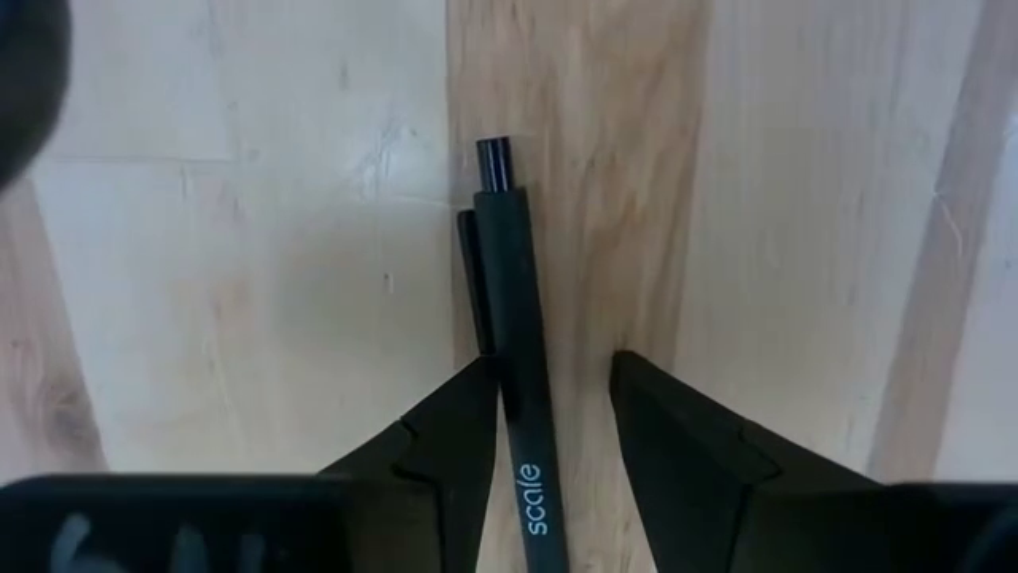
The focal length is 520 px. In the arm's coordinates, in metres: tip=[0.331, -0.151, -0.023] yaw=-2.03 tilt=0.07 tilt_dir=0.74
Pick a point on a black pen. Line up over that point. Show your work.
Black pen: at (517, 319)
Going straight down, the gripper lands at: (560, 382)
Offset right in the image ~ -0.008 m
Offset up in the image ~ 0.022 m
Image right, in the arm's axes = (cos(yaw), sin(yaw)) = (cos(-2.03), sin(-2.03)) = (-0.443, -0.896)
Image up, in the arm's axes = (-sin(yaw), cos(yaw)) = (0.896, -0.443)
Move = offset right * image right + offset up * image up = -0.008 * (-0.443, -0.896) + 0.022 * (0.896, -0.443) = (0.023, -0.003) m
New position = tip + move = (0.331, -0.151) + (0.023, -0.003) = (0.354, -0.154) m
Length of the move = sqrt(0.023**2 + (-0.003)**2) = 0.023 m
Lined up before moving (within 0.02 m)? 0.023 >= 0.02, so no
